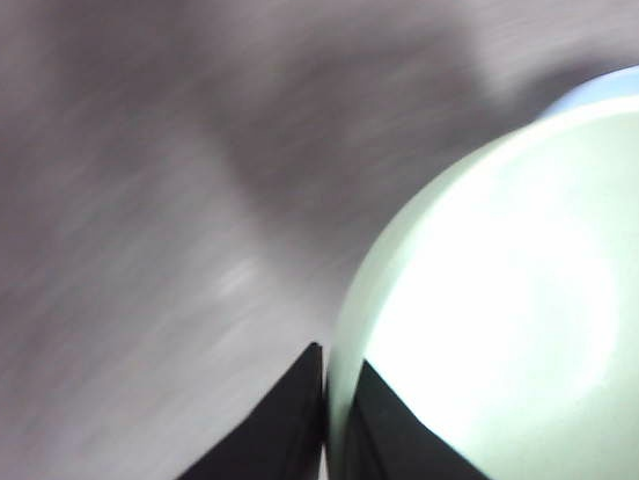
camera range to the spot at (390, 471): 73 mm
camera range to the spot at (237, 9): 242 mm
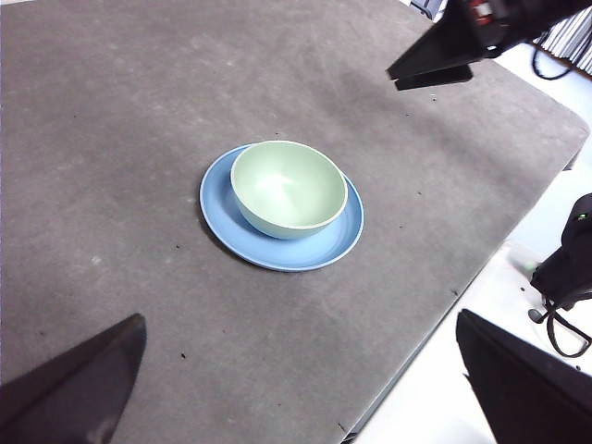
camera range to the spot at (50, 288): 401 mm
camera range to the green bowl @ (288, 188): 535 mm
